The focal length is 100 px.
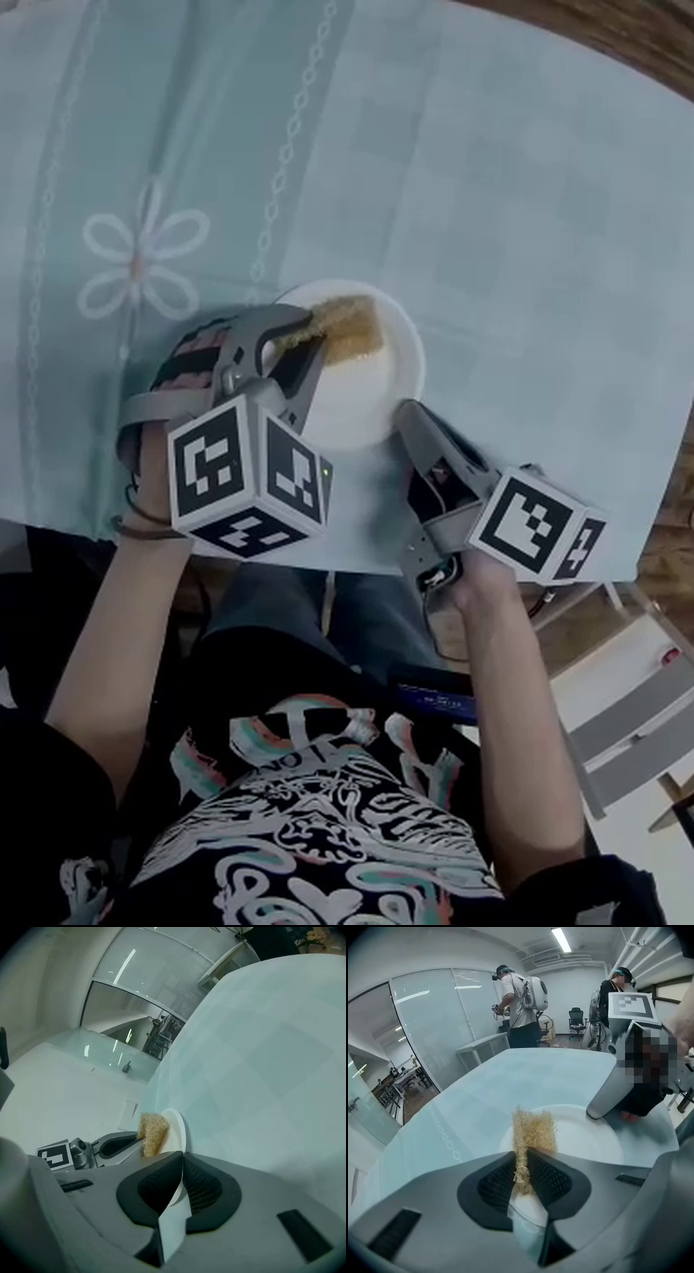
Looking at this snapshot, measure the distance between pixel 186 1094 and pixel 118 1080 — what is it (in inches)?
49.02

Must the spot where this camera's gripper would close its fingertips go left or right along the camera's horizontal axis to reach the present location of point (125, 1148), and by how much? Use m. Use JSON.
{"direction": "left", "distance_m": 0.083}

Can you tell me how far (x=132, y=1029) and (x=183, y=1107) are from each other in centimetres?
426.0

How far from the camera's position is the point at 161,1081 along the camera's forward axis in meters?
0.324

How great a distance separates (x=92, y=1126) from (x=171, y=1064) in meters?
0.871

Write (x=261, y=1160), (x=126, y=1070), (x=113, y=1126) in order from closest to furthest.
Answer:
(x=261, y=1160) → (x=113, y=1126) → (x=126, y=1070)

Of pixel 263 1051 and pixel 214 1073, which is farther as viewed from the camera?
pixel 214 1073

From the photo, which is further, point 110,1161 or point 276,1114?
point 110,1161

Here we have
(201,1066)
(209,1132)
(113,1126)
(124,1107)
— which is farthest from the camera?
(124,1107)

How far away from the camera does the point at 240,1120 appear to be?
0.072 m

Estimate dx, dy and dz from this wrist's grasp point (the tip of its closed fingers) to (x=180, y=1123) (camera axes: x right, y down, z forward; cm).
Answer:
(0.6, -2.0, 3.1)

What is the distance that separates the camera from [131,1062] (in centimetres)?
140.2

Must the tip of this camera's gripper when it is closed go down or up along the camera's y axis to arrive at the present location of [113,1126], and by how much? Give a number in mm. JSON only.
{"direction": "down", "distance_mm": 183}

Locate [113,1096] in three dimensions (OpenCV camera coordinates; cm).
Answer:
(-63.2, -3.9, 102.2)

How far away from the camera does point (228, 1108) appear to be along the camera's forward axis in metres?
0.088

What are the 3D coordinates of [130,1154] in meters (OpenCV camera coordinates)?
(-0.067, 0.083, 0.142)

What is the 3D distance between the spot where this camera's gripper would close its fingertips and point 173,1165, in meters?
0.023

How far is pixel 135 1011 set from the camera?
288.9 centimetres

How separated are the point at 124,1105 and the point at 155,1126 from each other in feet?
3.234

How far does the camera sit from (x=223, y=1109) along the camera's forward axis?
9.2 centimetres

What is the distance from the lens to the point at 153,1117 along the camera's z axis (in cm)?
17.2

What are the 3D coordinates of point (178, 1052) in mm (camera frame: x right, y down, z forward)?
(14, -130, 266)

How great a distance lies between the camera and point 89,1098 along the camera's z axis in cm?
85.5

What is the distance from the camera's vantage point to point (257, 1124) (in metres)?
0.059

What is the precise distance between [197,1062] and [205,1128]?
0.111 metres

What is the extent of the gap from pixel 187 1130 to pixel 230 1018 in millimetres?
181

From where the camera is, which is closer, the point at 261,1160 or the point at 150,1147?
the point at 261,1160
